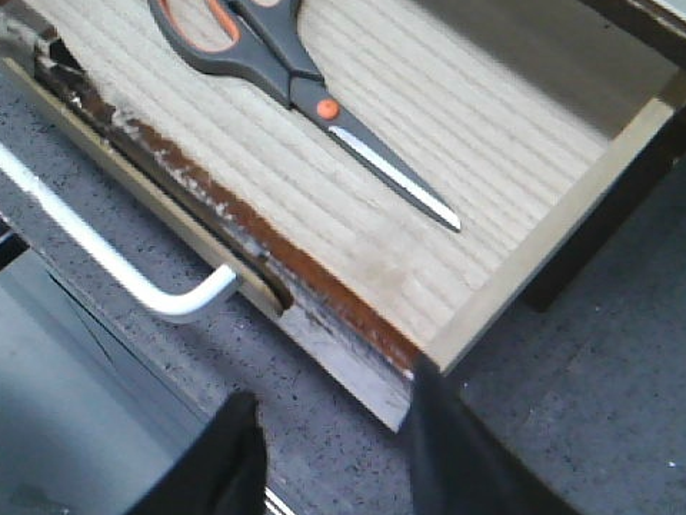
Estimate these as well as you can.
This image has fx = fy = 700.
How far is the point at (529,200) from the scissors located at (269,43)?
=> about 5.4 inches
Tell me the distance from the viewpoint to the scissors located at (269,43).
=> about 12.8 inches
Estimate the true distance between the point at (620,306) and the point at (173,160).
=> about 11.8 inches
